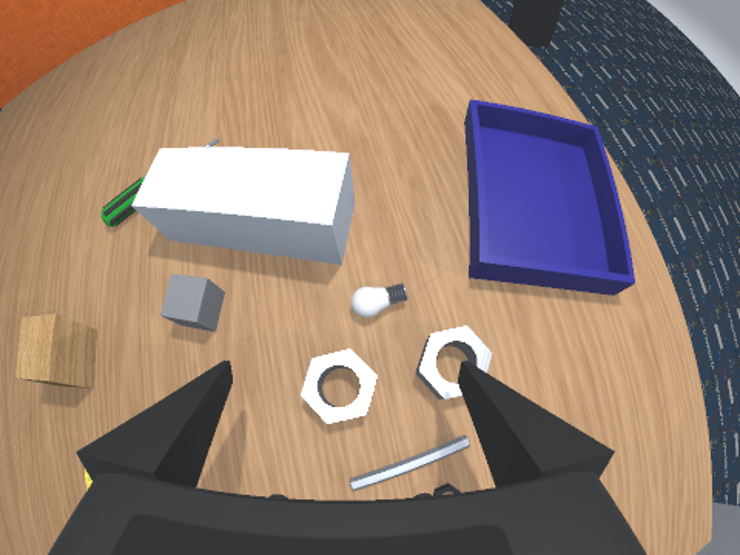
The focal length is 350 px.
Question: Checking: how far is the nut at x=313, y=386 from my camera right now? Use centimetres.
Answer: About 18.7 cm

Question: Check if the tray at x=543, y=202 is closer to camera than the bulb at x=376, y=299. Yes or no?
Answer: No

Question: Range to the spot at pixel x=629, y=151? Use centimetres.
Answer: About 145.3 cm

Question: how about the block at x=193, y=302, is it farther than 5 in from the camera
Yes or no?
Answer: Yes

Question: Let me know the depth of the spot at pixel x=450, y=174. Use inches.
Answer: About 10.2 in

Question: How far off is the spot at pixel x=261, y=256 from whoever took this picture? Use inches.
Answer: About 9.3 in

